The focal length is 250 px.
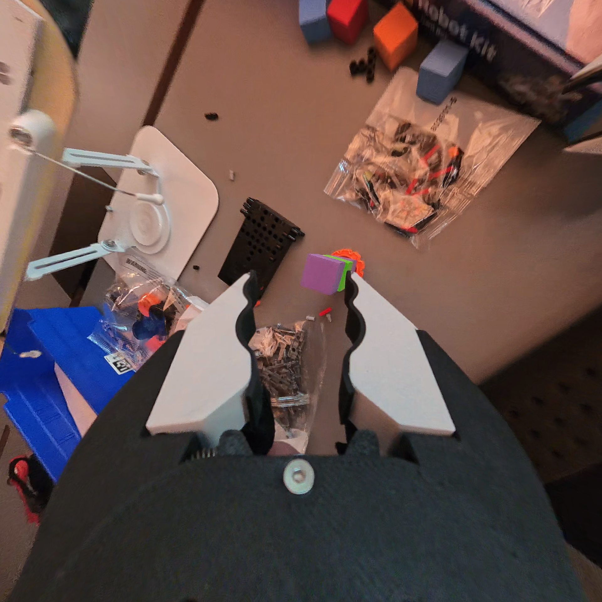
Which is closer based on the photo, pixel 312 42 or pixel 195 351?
pixel 195 351

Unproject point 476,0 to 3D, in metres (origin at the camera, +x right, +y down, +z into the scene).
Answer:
(0.114, -0.195, 0.164)

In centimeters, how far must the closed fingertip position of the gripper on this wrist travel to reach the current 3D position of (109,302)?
36.0

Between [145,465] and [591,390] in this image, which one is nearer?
[145,465]

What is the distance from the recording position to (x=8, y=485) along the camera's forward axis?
68.6 cm

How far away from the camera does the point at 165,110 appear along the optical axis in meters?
0.33

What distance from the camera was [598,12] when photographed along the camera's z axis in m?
0.14

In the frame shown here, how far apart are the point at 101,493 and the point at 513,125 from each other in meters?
0.32

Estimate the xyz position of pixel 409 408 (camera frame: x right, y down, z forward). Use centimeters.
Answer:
(2.8, 2.8, 6.5)

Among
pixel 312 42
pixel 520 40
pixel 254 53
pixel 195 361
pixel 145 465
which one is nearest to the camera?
pixel 145 465

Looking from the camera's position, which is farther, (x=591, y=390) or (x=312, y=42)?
(x=312, y=42)

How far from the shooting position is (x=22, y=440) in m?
0.60

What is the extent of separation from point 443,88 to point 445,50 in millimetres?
25

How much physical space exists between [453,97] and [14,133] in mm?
333

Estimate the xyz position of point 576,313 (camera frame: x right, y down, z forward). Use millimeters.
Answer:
(236, 10, 216)

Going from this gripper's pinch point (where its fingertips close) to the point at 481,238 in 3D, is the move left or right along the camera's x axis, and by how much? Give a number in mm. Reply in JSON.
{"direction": "right", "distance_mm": 166}

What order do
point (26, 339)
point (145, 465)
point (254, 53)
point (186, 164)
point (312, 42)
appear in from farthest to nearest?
1. point (26, 339)
2. point (186, 164)
3. point (254, 53)
4. point (312, 42)
5. point (145, 465)

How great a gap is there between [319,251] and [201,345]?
0.737 feet

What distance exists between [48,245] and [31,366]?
0.745 feet

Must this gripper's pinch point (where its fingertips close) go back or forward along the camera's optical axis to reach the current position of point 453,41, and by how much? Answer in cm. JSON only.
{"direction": "forward", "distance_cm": 4.7}

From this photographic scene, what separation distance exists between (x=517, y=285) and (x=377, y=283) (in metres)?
0.12

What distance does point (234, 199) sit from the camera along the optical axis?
31.9cm

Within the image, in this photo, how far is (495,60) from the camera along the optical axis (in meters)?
0.18

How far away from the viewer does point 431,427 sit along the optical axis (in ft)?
0.20

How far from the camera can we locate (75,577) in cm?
3.8

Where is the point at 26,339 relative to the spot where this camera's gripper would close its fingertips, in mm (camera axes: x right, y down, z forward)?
(-447, 79, 260)

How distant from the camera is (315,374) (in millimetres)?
317
